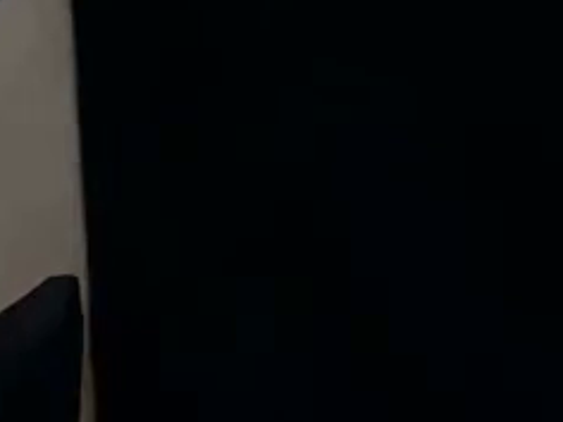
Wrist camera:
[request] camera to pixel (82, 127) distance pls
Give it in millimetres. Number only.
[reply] 113
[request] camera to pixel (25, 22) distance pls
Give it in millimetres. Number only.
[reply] 114
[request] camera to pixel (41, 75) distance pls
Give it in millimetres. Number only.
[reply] 113
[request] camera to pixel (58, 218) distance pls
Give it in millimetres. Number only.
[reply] 112
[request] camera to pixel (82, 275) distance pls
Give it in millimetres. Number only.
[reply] 111
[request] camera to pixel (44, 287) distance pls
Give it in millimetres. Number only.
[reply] 98
